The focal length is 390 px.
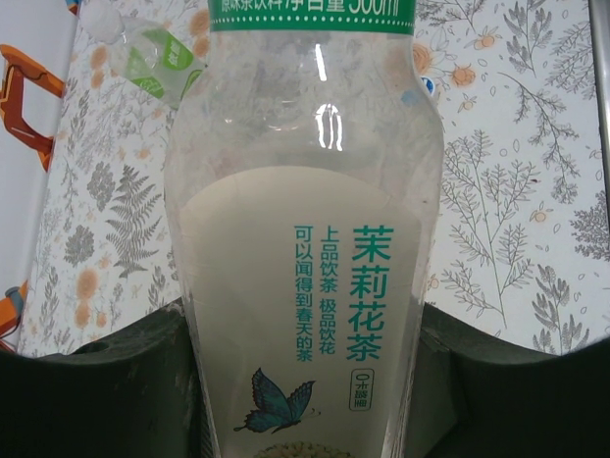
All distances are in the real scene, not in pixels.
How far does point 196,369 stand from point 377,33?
0.083m

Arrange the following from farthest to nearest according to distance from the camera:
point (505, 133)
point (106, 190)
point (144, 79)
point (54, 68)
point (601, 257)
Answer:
point (54, 68), point (106, 190), point (144, 79), point (505, 133), point (601, 257)

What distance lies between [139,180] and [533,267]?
460 mm

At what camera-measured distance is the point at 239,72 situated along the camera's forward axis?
6.7 cm

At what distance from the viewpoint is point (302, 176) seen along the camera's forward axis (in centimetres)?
6.5

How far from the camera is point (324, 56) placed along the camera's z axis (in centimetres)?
6.4

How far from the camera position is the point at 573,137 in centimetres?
31.1

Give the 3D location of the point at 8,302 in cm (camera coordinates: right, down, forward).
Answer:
(-45.5, 11.3, 57.7)

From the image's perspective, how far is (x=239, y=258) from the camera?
0.071 meters

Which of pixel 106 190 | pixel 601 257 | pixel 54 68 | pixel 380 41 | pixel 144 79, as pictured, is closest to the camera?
pixel 380 41

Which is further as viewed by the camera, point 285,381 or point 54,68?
point 54,68

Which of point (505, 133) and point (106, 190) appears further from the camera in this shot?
point (106, 190)

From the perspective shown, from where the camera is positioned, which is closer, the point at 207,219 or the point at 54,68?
the point at 207,219

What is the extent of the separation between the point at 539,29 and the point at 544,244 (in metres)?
0.191

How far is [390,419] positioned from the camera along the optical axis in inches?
3.67

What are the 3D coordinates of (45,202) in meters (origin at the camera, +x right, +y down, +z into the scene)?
(-0.403, -0.041, 0.587)

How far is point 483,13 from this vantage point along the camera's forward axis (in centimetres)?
36.0

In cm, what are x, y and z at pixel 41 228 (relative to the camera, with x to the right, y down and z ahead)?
(-40.4, -0.2, 57.8)

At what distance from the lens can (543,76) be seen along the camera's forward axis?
1.078ft

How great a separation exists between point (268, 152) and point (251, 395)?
0.176ft

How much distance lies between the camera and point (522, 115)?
330 millimetres

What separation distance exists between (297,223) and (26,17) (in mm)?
791

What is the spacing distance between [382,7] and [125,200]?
0.517 metres
